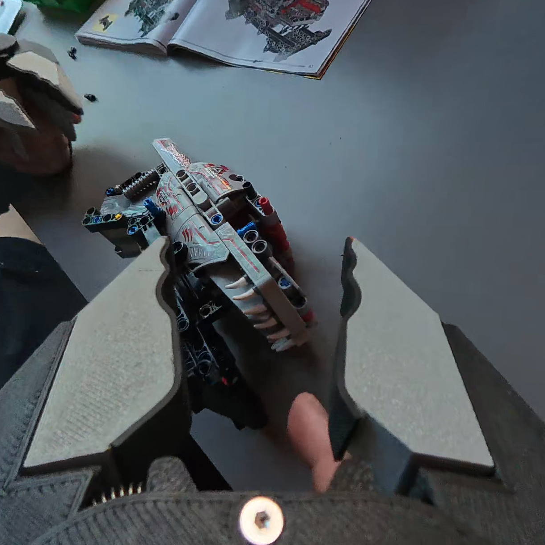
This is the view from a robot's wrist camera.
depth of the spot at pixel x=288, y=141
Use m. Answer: 0.261 meters.
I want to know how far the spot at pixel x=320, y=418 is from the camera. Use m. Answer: 0.123 meters.
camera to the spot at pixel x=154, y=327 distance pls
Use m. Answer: 0.088 meters.
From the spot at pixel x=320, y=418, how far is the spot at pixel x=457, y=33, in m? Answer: 0.252 meters.
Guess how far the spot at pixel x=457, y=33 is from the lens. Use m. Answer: 0.235 meters.
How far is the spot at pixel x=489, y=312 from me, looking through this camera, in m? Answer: 0.173 meters.
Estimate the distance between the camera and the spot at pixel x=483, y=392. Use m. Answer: 0.075 meters.
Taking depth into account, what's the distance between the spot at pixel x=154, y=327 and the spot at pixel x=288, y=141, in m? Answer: 0.209 meters.
